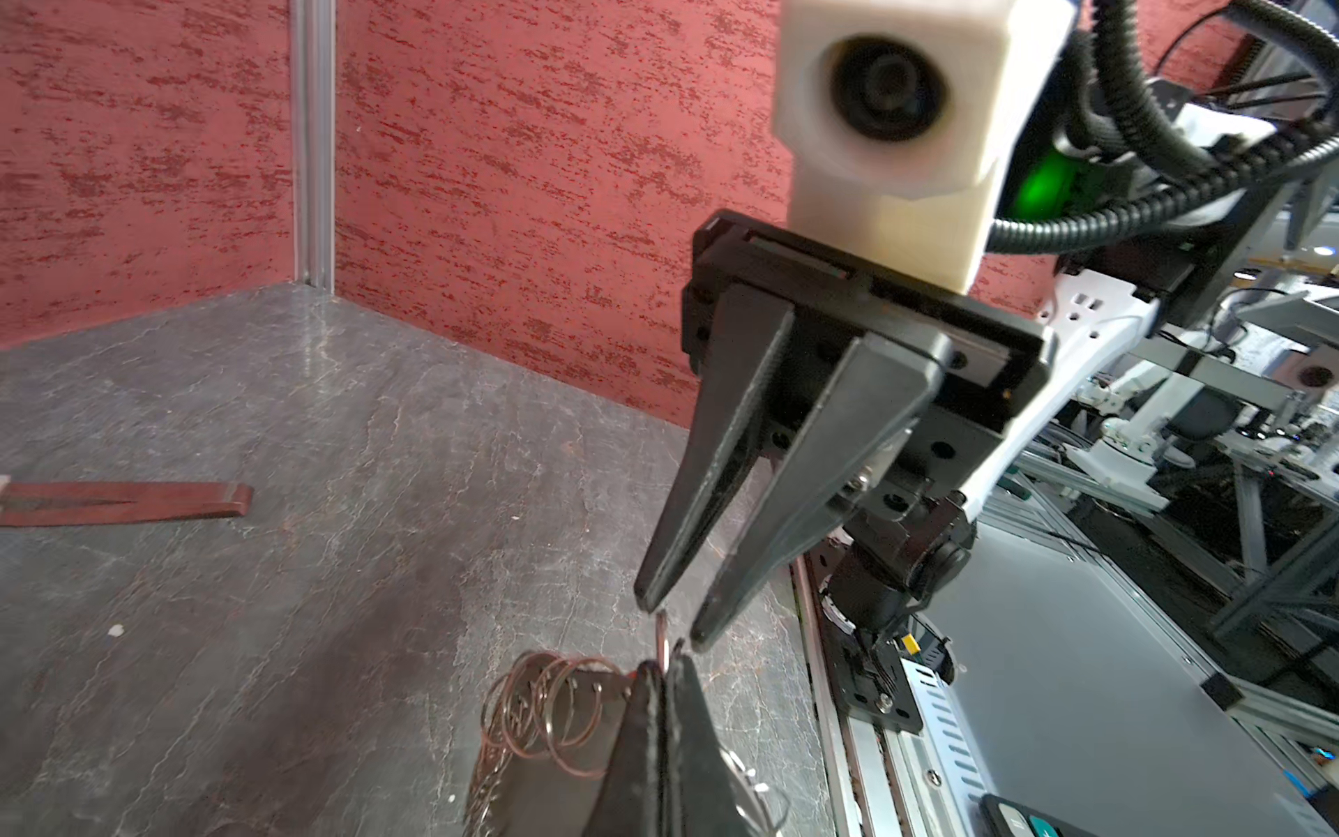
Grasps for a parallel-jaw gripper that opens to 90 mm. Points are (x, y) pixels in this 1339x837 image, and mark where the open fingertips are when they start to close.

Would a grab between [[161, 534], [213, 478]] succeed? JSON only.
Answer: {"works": true}

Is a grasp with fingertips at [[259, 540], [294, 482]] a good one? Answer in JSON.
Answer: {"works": false, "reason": "misses"}

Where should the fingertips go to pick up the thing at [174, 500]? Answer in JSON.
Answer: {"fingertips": [[174, 543], [237, 474]]}

